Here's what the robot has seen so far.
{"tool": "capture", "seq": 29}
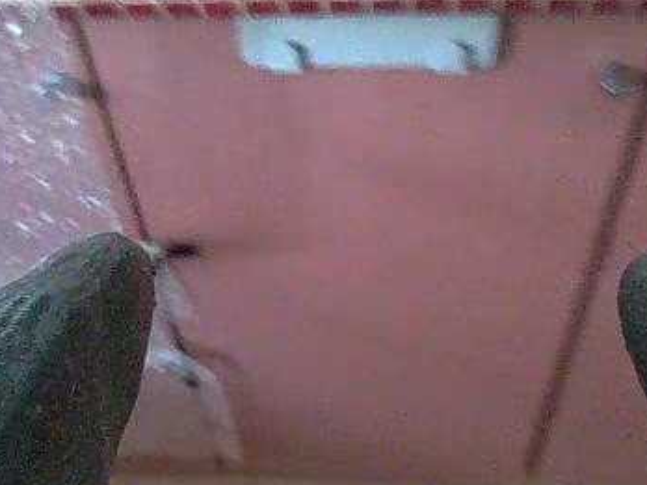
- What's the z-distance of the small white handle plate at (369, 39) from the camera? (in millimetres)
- 429mm.
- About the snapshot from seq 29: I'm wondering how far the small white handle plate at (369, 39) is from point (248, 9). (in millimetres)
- 85mm.
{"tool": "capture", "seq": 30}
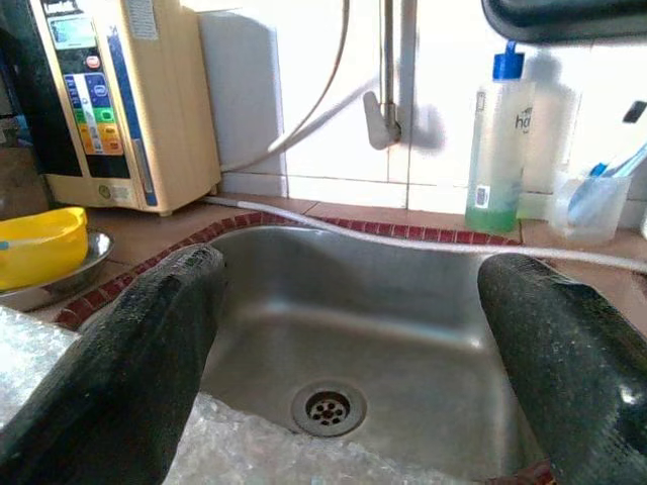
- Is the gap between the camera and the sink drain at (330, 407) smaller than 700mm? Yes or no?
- Yes.
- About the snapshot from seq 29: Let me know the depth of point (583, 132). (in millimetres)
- 487mm.
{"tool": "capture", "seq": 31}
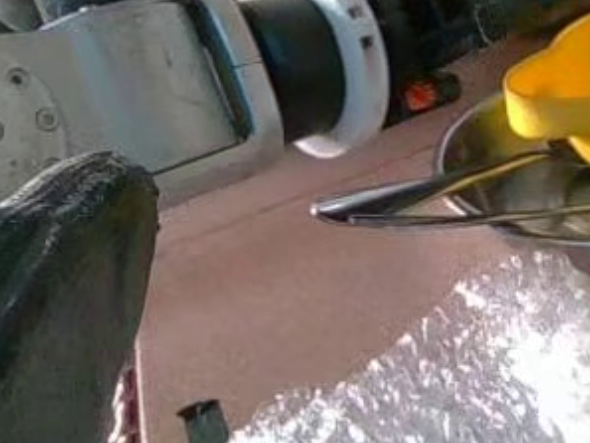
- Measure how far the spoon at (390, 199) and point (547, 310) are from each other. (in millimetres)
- 117mm.
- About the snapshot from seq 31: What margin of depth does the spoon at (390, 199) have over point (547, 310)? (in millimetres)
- 108mm.
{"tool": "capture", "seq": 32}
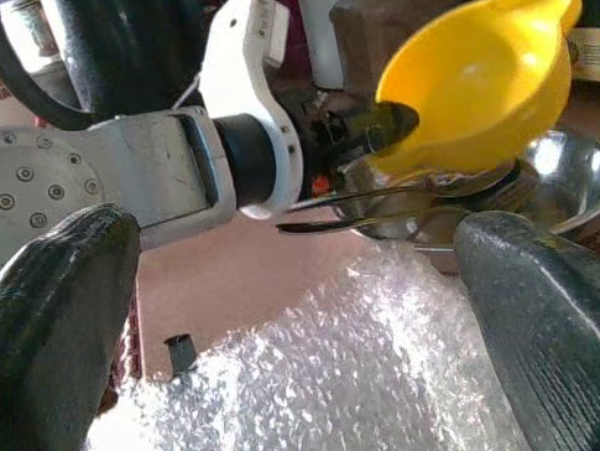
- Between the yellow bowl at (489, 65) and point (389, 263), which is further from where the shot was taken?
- The yellow bowl at (489, 65).
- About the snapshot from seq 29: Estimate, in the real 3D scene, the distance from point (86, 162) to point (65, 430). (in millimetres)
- 384mm.
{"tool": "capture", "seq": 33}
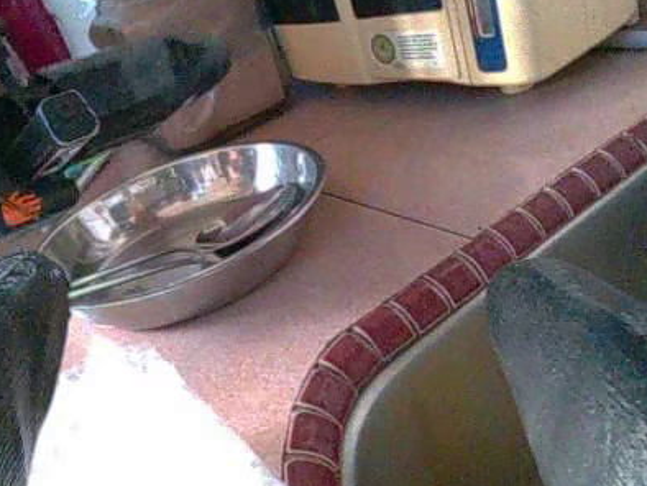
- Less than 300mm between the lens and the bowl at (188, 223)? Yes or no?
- No.
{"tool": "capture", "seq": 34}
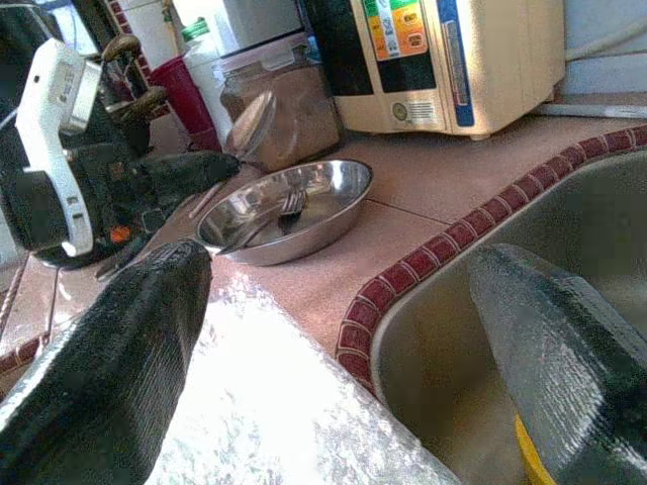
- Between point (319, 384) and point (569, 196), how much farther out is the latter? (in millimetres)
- 174mm.
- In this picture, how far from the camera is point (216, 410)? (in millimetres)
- 175mm.
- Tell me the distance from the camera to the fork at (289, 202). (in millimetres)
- 394mm.
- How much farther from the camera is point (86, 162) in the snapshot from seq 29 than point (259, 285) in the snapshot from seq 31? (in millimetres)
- 66mm.
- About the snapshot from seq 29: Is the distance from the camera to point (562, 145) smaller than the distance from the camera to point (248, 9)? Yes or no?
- No.
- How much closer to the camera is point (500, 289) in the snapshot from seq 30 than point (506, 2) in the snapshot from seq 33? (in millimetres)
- 256mm.
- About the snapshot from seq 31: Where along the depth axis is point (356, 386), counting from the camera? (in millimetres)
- 247mm.
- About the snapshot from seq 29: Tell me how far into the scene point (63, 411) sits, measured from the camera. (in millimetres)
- 71mm.
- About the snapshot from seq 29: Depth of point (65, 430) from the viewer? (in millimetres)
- 71mm.
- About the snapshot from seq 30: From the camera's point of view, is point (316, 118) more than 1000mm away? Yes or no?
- No.
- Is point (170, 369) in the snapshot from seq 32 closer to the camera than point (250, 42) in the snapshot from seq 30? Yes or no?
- Yes.
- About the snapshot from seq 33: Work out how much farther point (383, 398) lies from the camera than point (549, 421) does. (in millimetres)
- 167mm.
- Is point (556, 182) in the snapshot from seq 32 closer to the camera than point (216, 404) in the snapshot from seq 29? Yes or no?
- Yes.
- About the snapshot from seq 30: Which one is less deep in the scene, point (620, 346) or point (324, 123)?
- Point (620, 346).
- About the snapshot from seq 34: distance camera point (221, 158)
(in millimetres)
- 315mm.
